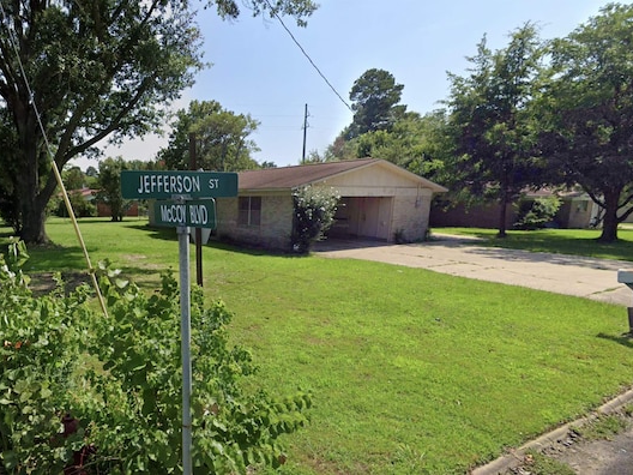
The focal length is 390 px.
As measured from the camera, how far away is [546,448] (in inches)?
121

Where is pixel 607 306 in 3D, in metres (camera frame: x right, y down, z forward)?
(5.33, 1.27, 7.29)

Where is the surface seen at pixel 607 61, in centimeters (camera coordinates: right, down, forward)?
(1284, -776, 1758)

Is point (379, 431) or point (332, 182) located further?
point (332, 182)

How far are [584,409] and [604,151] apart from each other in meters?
18.0

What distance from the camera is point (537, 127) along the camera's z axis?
62.8 feet

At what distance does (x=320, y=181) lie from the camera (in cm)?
1456

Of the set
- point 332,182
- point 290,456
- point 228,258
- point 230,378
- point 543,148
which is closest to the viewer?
point 230,378

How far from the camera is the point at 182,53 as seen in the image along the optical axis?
480 inches

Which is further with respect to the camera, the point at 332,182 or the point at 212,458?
the point at 332,182

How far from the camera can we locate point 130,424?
6.20ft

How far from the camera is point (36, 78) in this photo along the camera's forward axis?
10580 millimetres

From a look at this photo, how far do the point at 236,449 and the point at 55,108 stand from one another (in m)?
14.9

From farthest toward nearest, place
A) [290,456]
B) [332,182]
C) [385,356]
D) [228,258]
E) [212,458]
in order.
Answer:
1. [332,182]
2. [228,258]
3. [385,356]
4. [290,456]
5. [212,458]

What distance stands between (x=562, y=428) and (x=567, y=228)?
31387mm

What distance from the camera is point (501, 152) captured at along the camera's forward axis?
2010 cm

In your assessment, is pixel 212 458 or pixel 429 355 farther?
pixel 429 355

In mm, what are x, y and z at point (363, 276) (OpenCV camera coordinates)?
(1161, 959, 9675)

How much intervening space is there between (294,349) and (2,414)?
309cm

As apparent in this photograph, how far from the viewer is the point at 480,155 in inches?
834

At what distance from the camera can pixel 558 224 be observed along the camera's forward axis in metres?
29.8

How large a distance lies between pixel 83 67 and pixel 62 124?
671cm

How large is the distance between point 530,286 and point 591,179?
1210 cm
